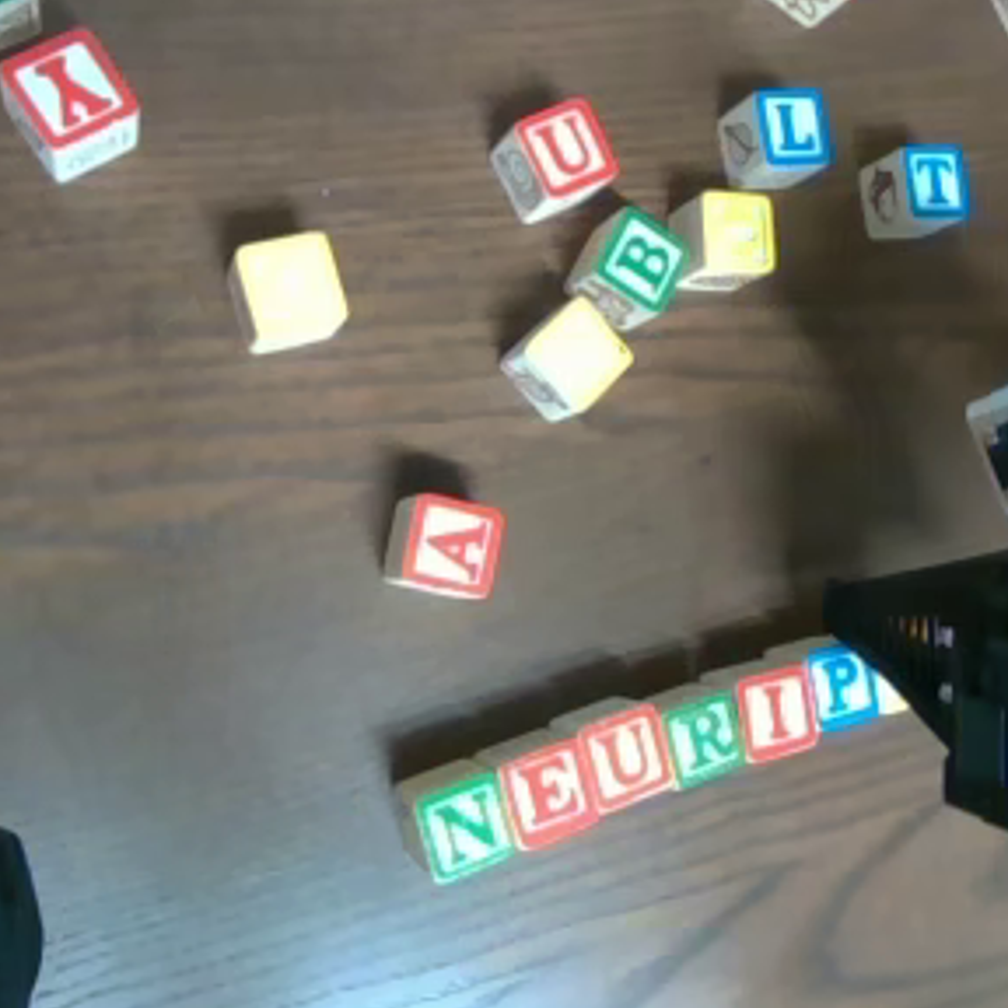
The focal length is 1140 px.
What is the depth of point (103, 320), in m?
0.370
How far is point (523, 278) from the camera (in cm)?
42.7
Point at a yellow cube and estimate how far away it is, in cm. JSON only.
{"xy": [285, 288], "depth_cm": 36.2}
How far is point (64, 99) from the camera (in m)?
0.341
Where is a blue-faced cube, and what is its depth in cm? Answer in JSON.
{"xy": [775, 145], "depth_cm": 43.6}
